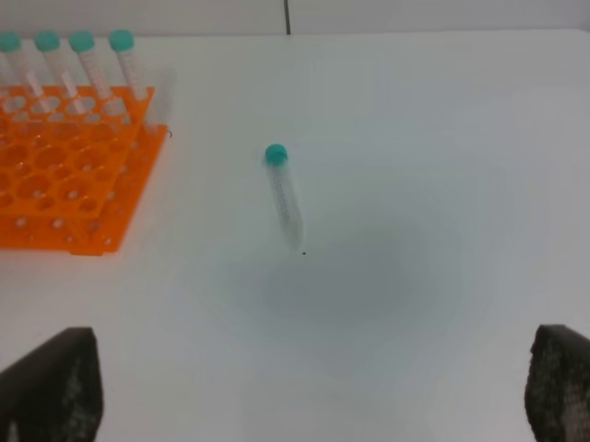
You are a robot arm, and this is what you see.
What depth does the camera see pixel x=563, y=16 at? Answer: Roughly 697 mm.
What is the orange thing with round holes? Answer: A test tube rack
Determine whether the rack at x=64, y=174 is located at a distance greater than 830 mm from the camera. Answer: No.
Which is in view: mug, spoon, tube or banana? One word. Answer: Tube
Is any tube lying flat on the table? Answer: Yes, one is.
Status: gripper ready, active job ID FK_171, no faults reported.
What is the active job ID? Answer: FK_171
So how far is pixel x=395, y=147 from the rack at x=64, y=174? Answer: Roughly 321 mm.
